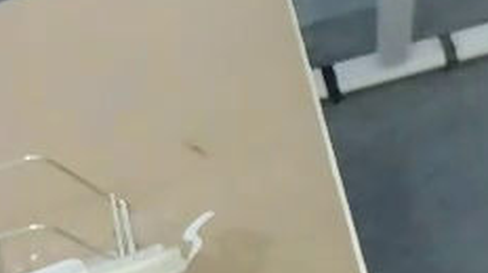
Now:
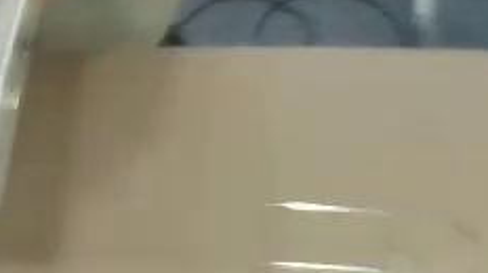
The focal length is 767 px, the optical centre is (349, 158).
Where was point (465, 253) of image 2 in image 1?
[193, 175]
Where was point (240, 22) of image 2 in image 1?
out of view
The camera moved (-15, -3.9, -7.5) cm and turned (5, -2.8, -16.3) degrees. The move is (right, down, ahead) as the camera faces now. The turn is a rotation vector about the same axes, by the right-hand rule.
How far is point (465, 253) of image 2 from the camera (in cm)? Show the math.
Match in image 1: (193, 175)
Lens distortion: small
With the camera's turn undone = (193, 175) rotated by (-5, 2.8, 16.3) degrees = (223, 202)
Shift in x = 223 - 465 = -242 px
Pixels from centre = 223 - 349 = -126 px
Depth = (focal length * move right - pixels from centre * move ahead) / shift = (767 * (-15) - (-126) * (-7.5)) / (-242) = (-11505 - 945) / (-242) = -12450 / (-242) = 51.4 cm
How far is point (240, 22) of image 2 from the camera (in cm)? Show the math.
Match in image 1: out of view, so can't triangulate
Depth ≈ 165.6 cm
